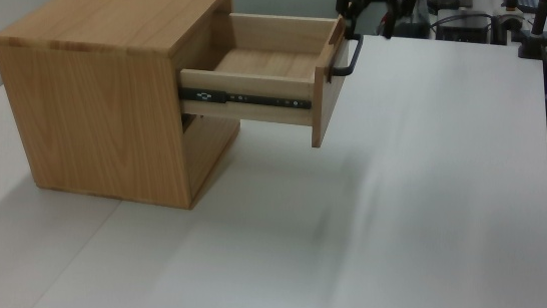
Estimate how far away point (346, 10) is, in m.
1.045
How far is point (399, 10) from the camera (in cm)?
106.9
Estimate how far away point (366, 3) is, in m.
1.041
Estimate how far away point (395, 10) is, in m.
1.067
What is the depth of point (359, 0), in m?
1.052
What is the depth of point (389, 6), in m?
1.071
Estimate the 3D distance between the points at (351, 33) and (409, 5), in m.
0.110
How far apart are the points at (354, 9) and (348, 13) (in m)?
0.028
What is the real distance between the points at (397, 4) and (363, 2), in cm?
6.4
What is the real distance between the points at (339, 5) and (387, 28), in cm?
10.6
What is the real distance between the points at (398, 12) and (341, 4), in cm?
10.4
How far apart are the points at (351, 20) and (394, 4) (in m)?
0.077
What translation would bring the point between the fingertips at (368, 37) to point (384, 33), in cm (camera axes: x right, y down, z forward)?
3.1, -1.0, 0.9
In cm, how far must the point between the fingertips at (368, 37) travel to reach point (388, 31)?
3.6
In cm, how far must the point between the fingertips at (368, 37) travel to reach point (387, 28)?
3.7
